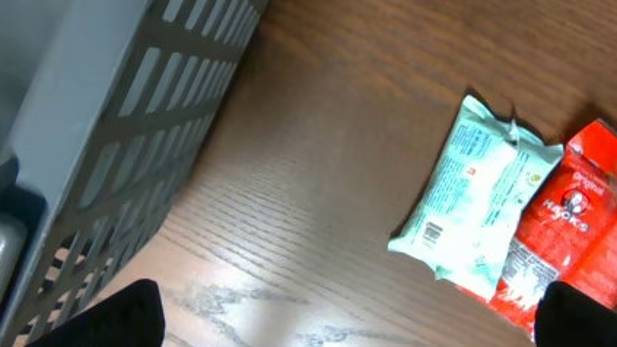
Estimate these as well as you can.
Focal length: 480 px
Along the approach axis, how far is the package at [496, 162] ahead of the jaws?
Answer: Approximately 9.1 in.
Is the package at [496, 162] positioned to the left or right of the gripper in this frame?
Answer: Confirmed: right.
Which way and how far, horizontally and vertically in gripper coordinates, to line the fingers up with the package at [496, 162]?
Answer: Move 4.3 in to the right and 3.7 in down.
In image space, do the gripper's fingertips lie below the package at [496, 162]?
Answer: Yes.
